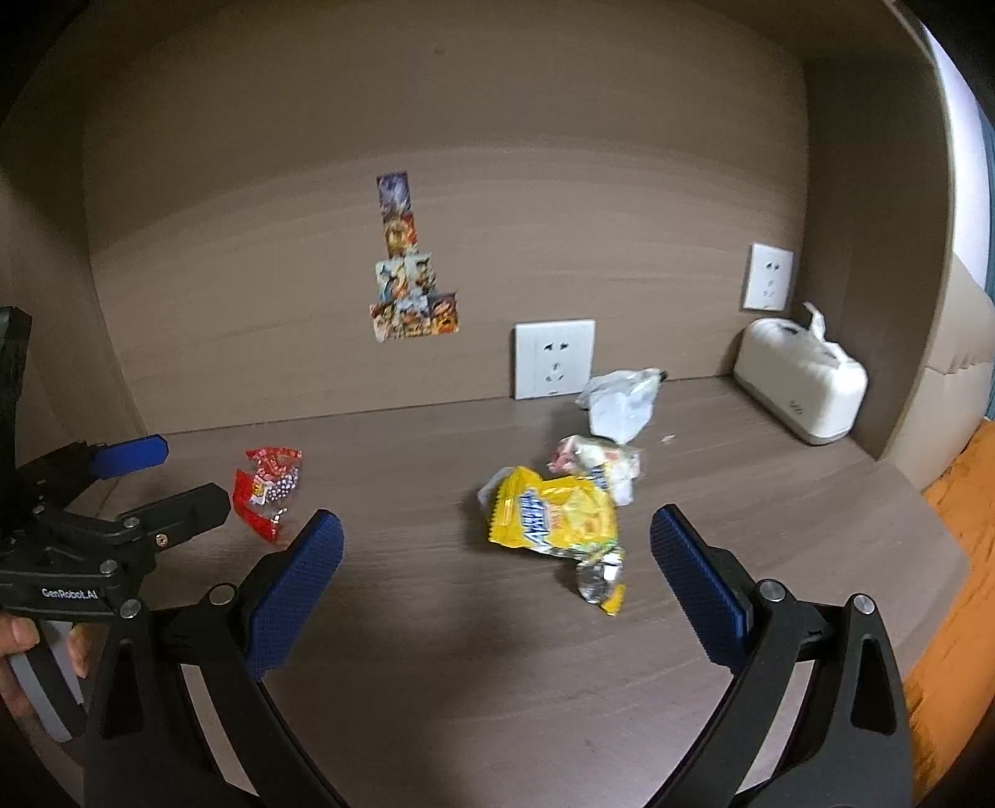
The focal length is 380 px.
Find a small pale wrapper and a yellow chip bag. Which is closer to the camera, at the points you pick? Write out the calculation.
Small pale wrapper: at (597, 460), depth ≈ 27.0 cm
Yellow chip bag: at (554, 513), depth ≈ 22.2 cm
Compare the depths: 22.2 < 27.0
Answer: yellow chip bag
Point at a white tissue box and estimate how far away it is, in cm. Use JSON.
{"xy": [803, 389], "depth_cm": 31.9}
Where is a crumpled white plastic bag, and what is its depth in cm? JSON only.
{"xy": [622, 401], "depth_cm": 30.0}
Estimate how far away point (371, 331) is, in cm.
36.2
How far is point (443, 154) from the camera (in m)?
0.281
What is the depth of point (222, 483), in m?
0.307
